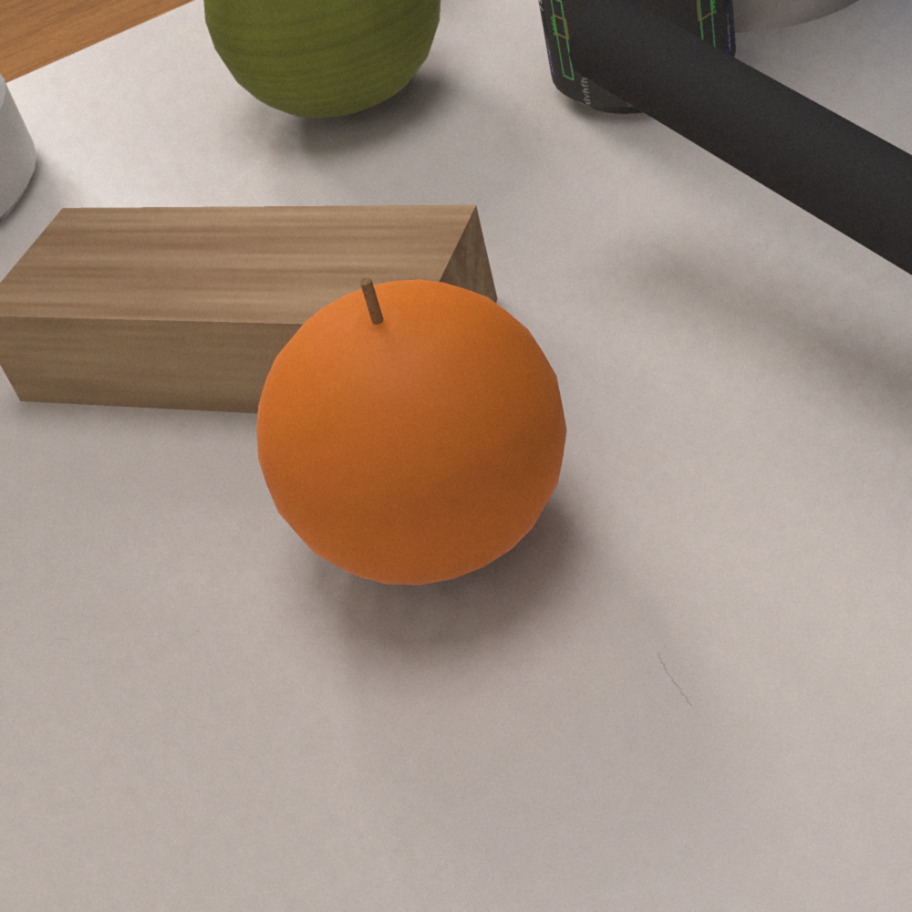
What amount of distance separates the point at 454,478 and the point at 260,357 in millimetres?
102

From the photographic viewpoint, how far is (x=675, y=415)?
0.337m

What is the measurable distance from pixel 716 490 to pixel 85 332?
0.174 m

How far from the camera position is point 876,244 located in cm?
29.8

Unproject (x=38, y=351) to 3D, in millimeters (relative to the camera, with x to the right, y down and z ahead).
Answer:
(-117, -29, 380)

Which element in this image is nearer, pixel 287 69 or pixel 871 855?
pixel 871 855

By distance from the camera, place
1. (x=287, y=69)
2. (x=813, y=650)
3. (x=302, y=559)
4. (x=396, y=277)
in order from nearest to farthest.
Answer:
(x=813, y=650), (x=302, y=559), (x=396, y=277), (x=287, y=69)

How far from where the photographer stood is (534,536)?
31.7 centimetres

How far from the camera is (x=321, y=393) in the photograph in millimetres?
277

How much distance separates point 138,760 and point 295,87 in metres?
0.246

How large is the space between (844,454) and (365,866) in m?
0.144

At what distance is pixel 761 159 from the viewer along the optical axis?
0.312m

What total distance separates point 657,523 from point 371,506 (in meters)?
0.074

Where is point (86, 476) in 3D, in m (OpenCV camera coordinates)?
(-0.100, 0.006, 0.367)

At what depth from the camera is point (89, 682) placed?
312 millimetres

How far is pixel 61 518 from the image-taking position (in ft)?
1.169

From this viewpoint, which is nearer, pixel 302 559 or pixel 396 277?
pixel 302 559

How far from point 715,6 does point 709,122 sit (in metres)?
0.125

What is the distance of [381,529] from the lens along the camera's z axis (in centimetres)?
27.7

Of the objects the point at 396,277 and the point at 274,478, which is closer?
the point at 274,478

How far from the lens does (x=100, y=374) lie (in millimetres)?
379

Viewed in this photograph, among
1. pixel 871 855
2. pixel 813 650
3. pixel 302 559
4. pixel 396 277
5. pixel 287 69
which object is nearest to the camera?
pixel 871 855

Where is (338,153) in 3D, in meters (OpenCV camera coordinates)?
(-0.040, -0.104, 0.467)
